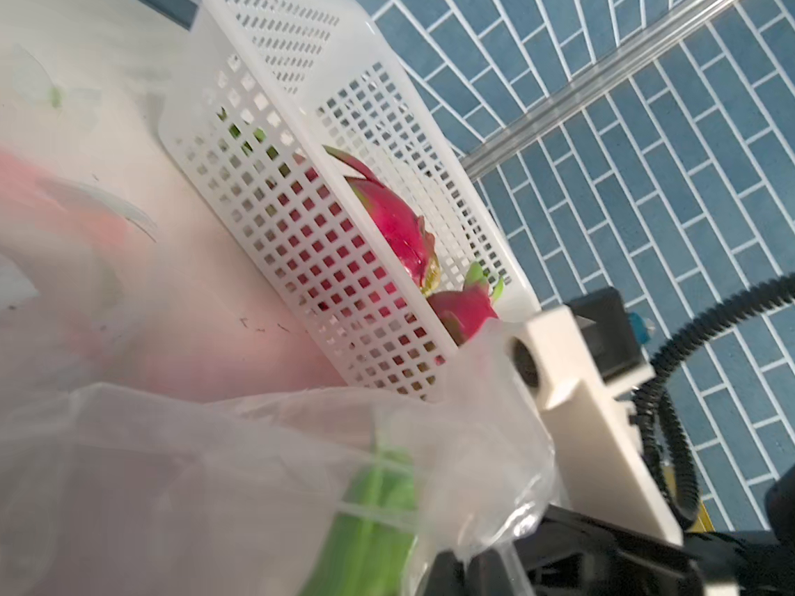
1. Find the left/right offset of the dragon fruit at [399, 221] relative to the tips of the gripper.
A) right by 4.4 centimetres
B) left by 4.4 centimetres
B)
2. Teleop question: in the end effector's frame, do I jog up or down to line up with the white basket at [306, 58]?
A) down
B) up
B)
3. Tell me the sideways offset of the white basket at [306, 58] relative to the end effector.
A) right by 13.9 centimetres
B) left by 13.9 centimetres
B)
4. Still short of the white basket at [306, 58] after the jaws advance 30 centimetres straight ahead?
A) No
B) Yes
B)
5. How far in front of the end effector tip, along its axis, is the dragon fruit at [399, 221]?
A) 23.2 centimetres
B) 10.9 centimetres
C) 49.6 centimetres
A)
